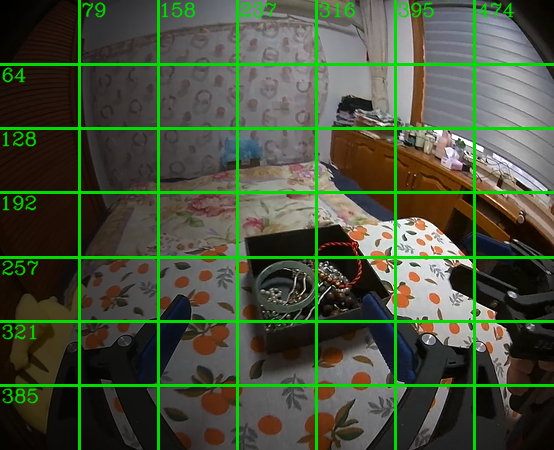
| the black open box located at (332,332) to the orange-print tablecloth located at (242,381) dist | 102 mm |
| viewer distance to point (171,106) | 1464 mm |
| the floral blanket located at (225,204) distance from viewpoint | 1027 mm |
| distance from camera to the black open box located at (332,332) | 195 mm |
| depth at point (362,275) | 231 mm |
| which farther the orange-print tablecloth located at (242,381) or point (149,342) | the orange-print tablecloth located at (242,381) |
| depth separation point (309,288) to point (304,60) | 1276 mm |
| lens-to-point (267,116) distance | 1802 mm |
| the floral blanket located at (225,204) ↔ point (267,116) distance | 1262 mm |
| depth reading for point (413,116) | 1399 mm |
